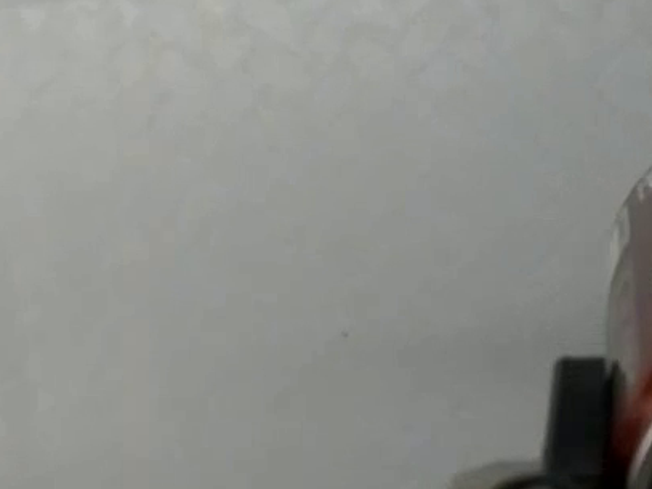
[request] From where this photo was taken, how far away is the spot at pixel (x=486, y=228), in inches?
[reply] 10.4
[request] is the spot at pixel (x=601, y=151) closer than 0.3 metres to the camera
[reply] yes
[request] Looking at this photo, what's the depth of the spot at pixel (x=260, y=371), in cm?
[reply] 29.1
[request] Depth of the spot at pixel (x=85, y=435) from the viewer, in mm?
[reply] 313
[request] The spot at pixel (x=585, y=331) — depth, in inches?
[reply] 10.2
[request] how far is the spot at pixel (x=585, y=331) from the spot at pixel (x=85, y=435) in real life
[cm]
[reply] 13.1
